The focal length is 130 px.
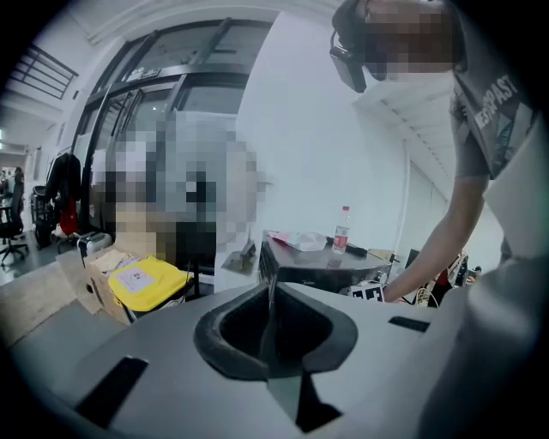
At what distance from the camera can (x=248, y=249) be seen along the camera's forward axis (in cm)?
97.9

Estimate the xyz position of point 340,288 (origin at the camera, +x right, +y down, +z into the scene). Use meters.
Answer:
(0.251, 0.254, 0.413)

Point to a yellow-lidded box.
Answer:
(147,282)

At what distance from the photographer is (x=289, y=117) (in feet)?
3.278

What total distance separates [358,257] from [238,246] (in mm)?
859

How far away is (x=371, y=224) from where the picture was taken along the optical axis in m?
1.315

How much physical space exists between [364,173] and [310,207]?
0.755 meters

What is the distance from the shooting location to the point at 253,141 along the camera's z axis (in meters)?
0.990

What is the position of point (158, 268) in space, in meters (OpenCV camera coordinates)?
(-0.703, 0.302, 0.613)

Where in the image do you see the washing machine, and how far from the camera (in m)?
(317, 268), 0.392 m

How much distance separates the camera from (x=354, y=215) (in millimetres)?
1253

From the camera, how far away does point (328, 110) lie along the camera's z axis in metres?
1.035

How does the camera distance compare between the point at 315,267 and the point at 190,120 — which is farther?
the point at 190,120

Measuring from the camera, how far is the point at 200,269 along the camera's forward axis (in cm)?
144.4

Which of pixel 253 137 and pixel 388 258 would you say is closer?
pixel 253 137

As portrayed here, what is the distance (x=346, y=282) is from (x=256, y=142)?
44.61 inches

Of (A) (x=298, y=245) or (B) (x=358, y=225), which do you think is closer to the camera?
(A) (x=298, y=245)

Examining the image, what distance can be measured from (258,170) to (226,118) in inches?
33.80

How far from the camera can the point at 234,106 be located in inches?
48.35
